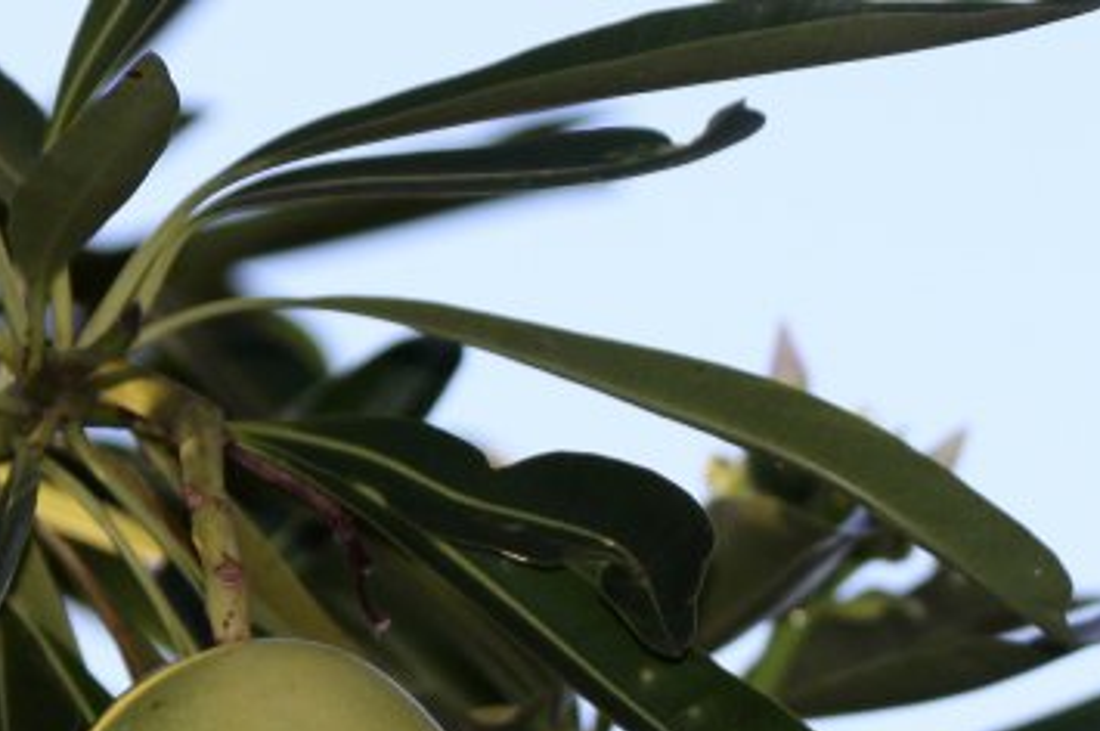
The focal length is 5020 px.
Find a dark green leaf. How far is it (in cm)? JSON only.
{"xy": [779, 438], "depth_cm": 88.0}
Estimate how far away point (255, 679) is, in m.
0.844
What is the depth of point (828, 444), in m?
0.877
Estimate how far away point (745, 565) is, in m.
1.156
